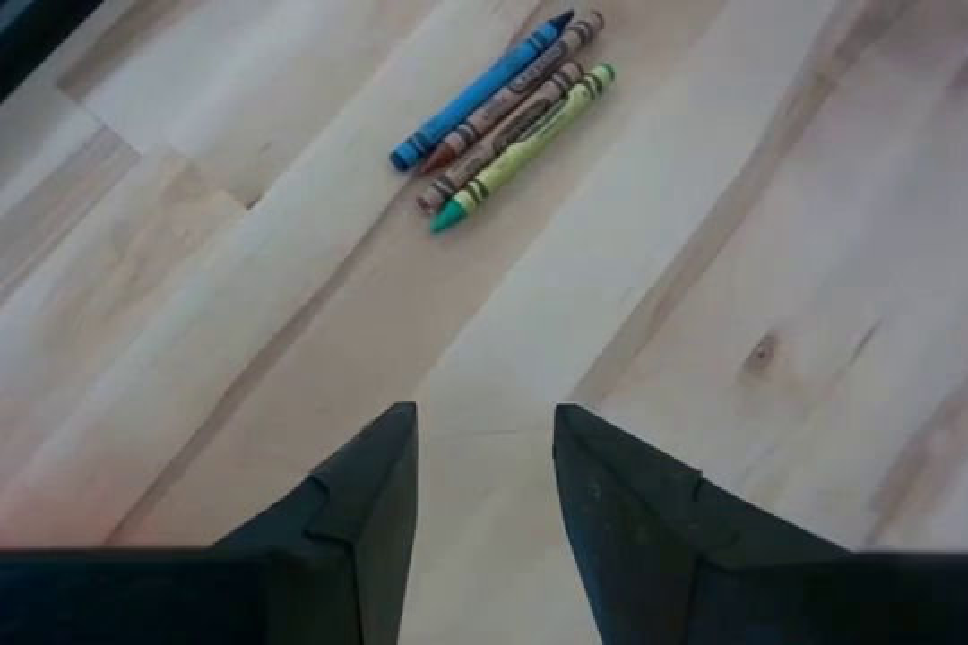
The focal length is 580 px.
quick check: the blue crayon at x=520, y=56 left or right of the tool tip
Tell me briefly.
My answer: right.

Along the tool's up/down axis, how far is the blue crayon at x=520, y=56 from the gripper's pointing line? Tell me briefly.
Just 3.0 inches up.

Approach-axis distance from fingertips to the brown crayon at x=547, y=95, please. Tell me briefly.
Close to 5.3 inches.

Does the end effector need a leftward or rightward shift to align with the brown crayon at x=547, y=95? Tell me briefly.
Confirmed: right.

In gripper-forward terms, how far away is the blue crayon at x=520, y=56 from the tips? Tell me briefly.
5.6 inches from the fingertips.

Tool frame: the brown crayon at x=547, y=95's up/down offset from the tool axis? Tell me briefly.
Roughly 2.5 inches up.

